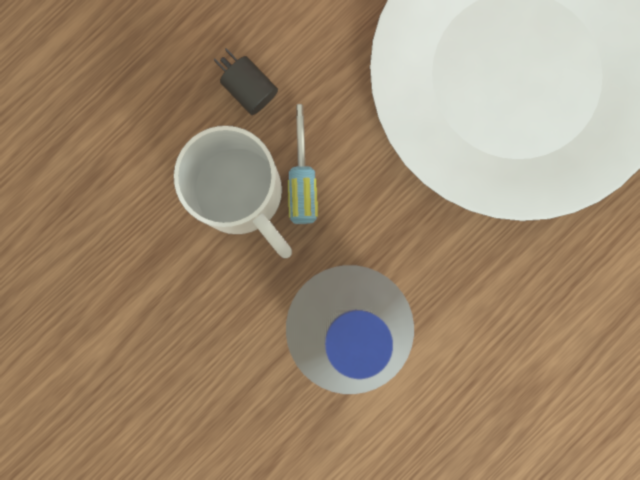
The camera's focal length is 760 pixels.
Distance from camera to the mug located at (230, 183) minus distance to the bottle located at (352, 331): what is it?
0.303 meters
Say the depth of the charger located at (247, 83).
0.621 meters
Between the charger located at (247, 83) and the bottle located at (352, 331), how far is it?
0.339 meters
